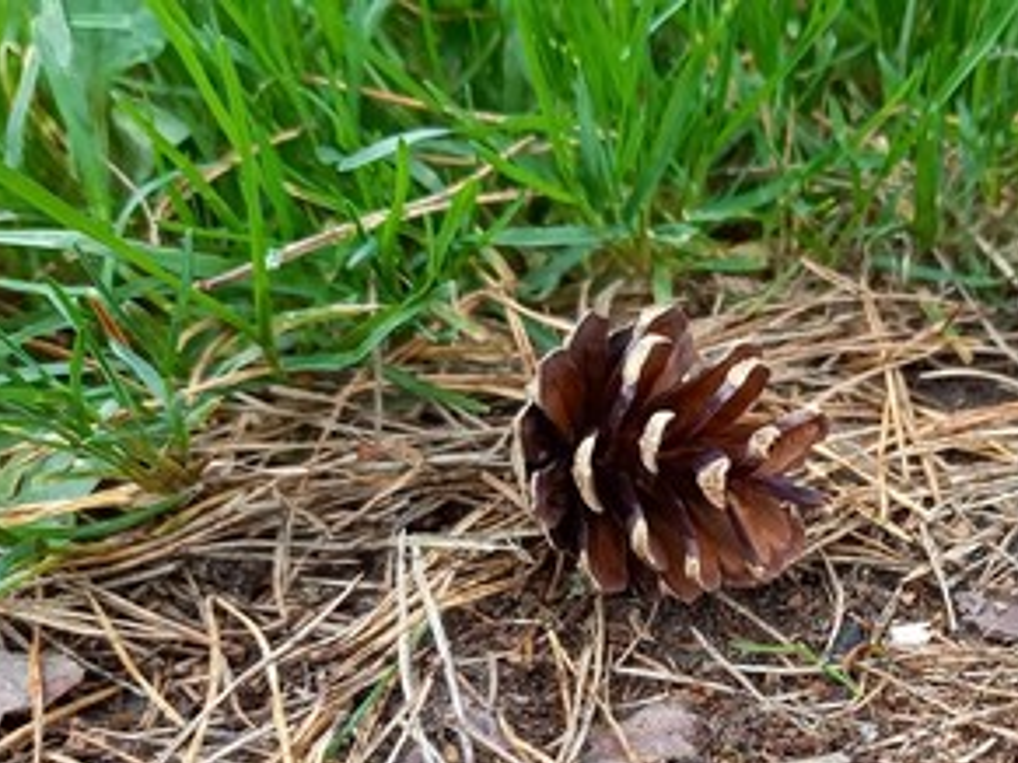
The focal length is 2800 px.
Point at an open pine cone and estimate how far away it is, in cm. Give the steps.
Location: (662, 460)
Opposite edges: (540, 365), (795, 558)
Size in the image = √((795 - 540)² + (558 - 365)²) = 320 px
True size ≈ 4.6 cm
Depth = focal length · true size / size in the image = 2800 · 4.6 / 320 = 40.2 cm
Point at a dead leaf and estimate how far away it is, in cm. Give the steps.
Location: (645, 740)
Opposite edges: (582, 757), (697, 722)
Size in the image = √((697 - 582)² + (757 - 722)²) = 120 px
True size ≈ 1.7 cm
Depth = focal length · true size / size in the image = 2800 · 1.7 / 120 = 39.7 cm
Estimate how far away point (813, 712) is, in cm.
39.7
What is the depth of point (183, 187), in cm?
43.2
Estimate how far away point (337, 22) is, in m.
0.42
